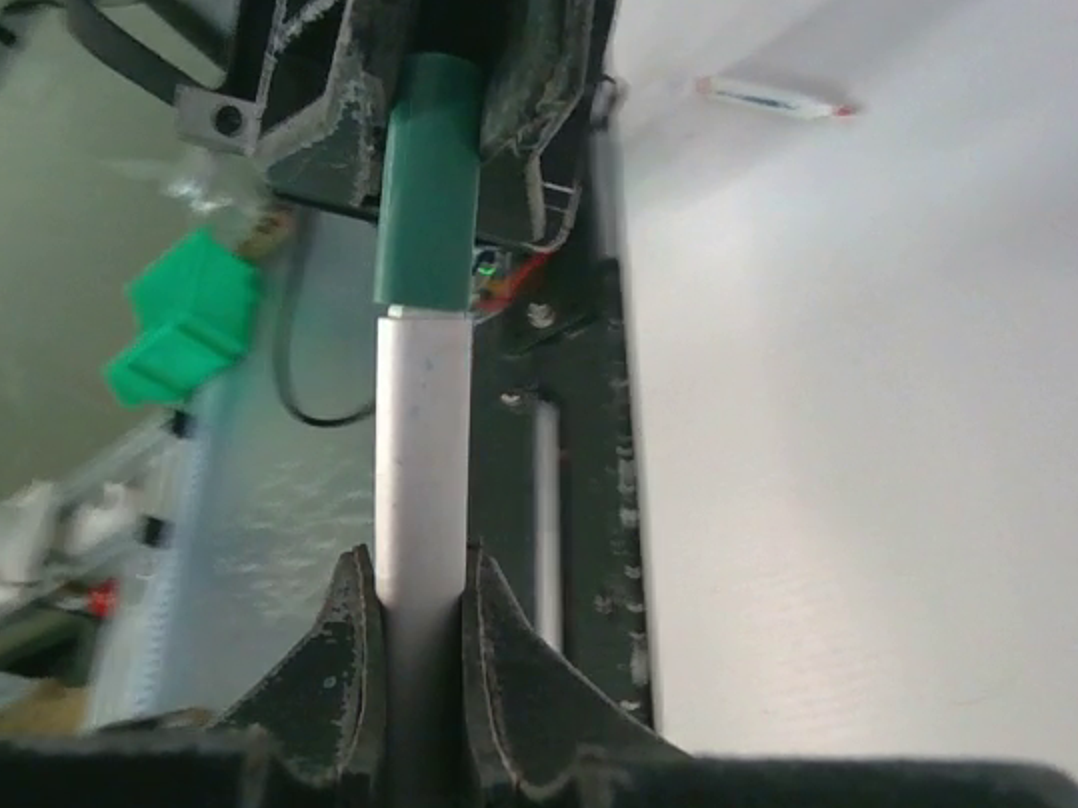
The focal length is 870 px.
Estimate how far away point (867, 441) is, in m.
0.36
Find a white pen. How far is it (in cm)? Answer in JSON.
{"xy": [421, 449], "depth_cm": 10.6}
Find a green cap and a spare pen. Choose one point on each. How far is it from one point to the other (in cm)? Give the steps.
Green cap: at (425, 179), depth ≈ 9.9 cm
Spare pen: at (773, 93), depth ≈ 47.8 cm
Gap in the image plane ≈ 25.7 cm
Depth gap = 47.8 - 9.9 = 37.9 cm
Distance = √(gap in the image plane² + depth gap²) = √(25.7² + 37.9²) = 45.8 cm
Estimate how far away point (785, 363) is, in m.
0.41
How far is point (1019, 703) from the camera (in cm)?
28.6
